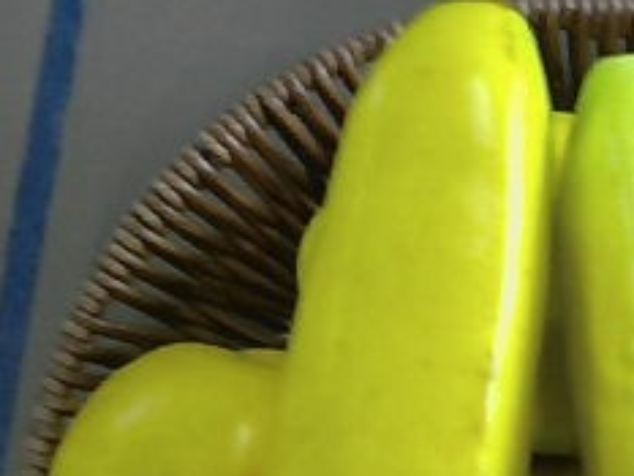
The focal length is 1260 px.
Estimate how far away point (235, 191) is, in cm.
28.2
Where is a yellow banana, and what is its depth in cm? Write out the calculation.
Location: (398, 442)
Opposite edges: (280, 404), (528, 434)
Size in the image = √((528 − 280)² + (434 − 404)²) = 250 px
True size ≈ 4.0 cm
Depth = focal length × true size ÷ size in the image = 1260 × 4.0 ÷ 250 = 20.2 cm
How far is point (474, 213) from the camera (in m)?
0.20
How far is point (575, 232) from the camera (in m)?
0.20
